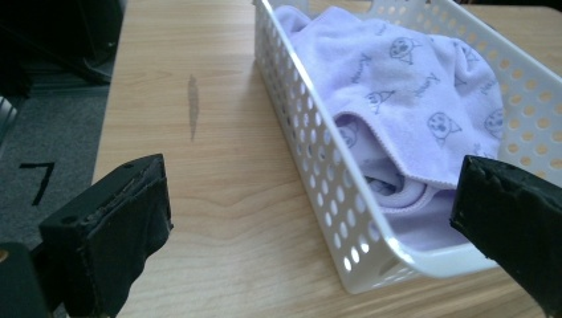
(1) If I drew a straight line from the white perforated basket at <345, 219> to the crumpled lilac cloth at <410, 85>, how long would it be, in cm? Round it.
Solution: 13 centimetres
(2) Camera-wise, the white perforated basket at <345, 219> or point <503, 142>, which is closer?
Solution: the white perforated basket at <345, 219>
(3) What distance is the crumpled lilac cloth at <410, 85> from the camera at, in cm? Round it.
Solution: Somewhere near 22 centimetres.
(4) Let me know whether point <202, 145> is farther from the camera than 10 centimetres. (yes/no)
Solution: Yes
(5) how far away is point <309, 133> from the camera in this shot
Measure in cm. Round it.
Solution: The depth is 19 centimetres.
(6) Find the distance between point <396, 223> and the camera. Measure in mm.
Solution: That's 206 millimetres.
